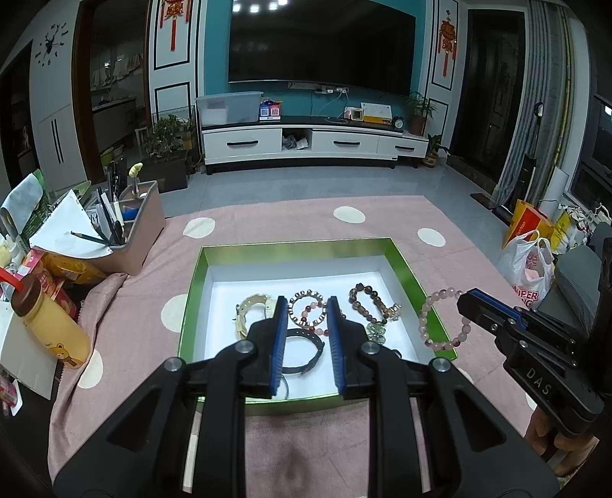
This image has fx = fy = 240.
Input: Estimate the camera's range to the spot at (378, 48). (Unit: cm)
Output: About 148.5 centimetres.
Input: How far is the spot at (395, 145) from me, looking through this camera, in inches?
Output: About 74.2 inches.
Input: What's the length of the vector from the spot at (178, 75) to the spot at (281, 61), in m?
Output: About 0.845 metres.
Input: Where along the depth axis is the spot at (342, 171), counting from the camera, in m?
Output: About 1.865 metres.
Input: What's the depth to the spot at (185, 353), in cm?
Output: About 19.0 centimetres.
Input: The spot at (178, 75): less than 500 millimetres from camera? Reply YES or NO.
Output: NO.
